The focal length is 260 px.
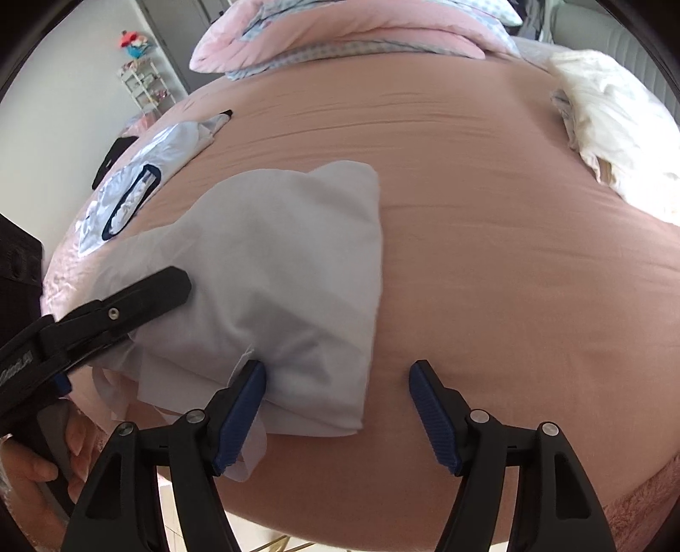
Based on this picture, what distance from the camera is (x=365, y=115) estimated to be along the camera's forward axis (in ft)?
0.848

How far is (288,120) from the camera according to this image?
0.984ft

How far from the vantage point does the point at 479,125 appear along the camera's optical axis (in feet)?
0.693

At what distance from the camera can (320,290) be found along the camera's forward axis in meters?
0.108

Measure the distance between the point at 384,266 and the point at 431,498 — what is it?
0.129 m

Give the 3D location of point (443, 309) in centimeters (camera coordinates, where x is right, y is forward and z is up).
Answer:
(5.5, 13.1, -0.8)

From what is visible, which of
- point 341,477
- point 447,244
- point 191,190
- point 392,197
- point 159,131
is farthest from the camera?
point 159,131

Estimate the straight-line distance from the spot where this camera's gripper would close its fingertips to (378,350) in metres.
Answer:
0.021

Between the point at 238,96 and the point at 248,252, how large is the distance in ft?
2.138

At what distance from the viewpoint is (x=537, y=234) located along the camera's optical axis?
0.450ft

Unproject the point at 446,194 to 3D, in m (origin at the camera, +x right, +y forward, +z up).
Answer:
(0.078, 0.170, 0.073)

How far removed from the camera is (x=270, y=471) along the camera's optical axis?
0.363 feet

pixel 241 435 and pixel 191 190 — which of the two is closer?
pixel 241 435

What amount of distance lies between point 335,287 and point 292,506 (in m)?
0.113

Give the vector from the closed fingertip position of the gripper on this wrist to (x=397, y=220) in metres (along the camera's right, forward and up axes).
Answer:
(0.038, 0.038, 0.087)

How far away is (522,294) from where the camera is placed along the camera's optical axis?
0.123 meters

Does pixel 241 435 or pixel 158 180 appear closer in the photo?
pixel 241 435

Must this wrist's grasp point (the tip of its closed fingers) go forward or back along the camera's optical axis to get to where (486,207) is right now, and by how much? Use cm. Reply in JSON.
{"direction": "forward", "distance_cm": 2.8}

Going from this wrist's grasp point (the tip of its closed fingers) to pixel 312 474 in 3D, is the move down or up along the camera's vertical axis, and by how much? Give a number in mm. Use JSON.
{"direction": "down", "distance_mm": 51}

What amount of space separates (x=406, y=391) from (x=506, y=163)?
0.208m

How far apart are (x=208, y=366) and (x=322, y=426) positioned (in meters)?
0.060

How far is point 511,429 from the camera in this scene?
6.8cm

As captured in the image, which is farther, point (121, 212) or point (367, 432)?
point (121, 212)

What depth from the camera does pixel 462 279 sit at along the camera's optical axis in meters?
0.137

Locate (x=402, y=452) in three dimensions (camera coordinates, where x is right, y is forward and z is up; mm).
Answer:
(29, 103, -73)

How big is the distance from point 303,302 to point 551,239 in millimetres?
167

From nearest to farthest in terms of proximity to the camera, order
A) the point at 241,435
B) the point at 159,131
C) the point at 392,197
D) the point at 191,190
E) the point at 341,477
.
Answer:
the point at 241,435 → the point at 341,477 → the point at 392,197 → the point at 191,190 → the point at 159,131
